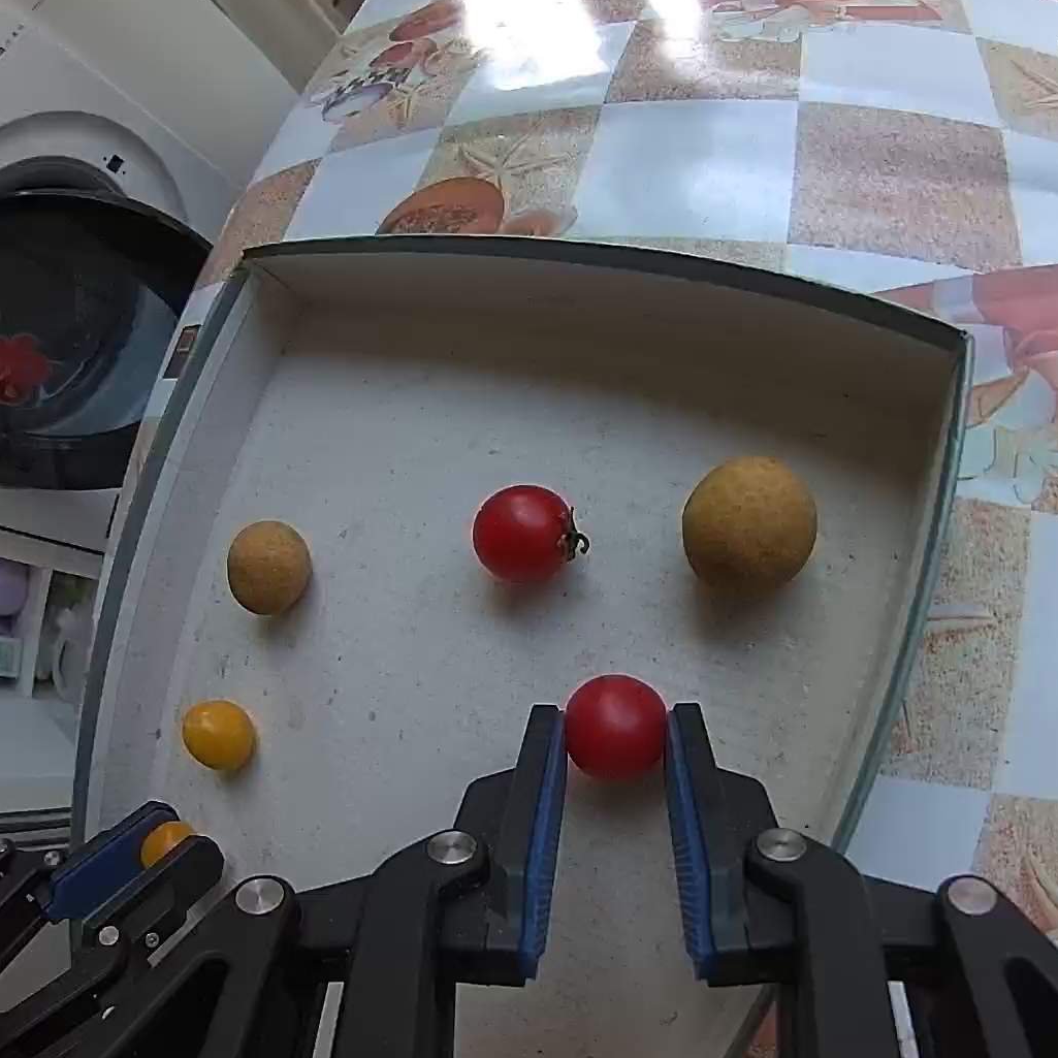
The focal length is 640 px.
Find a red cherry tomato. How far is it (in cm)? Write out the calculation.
Location: (525, 535)
Edges: (484, 564), (566, 503)
Span in the image = sqrt((566 - 484)**2 + (564 - 503)**2) = 102 px
Real span ~ 2.2 cm
Distance = focal length * real span / span in the image = 640 * 2.2 / 102 = 13.8 cm
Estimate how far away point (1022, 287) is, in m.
0.128
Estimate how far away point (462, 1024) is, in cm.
13.2
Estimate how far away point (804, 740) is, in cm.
12.6
